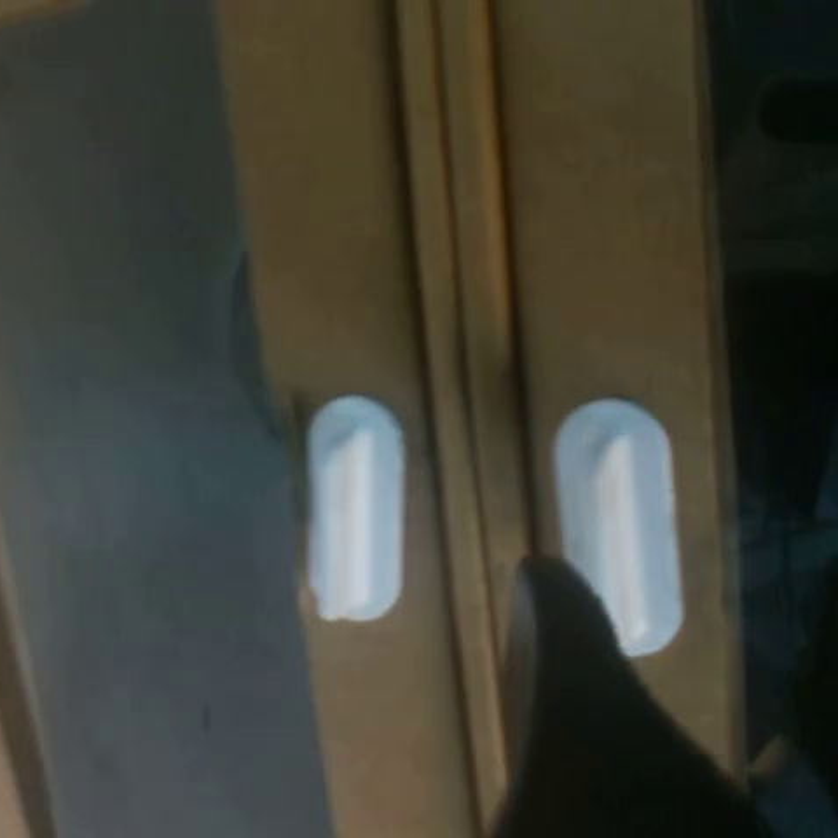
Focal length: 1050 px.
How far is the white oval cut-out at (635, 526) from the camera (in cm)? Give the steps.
Physical size ≈ 1.6 cm
Opposite edges: (562, 532), (675, 523)
Size in pixels = √((675 - 562)² + (532 - 523)²) = 113 px
Depth = focal length × physical size / size in pixels = 1050 × 1.6 / 113 = 14.9 cm
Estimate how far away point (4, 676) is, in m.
0.226
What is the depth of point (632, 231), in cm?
15.1
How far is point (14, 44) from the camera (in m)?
0.185
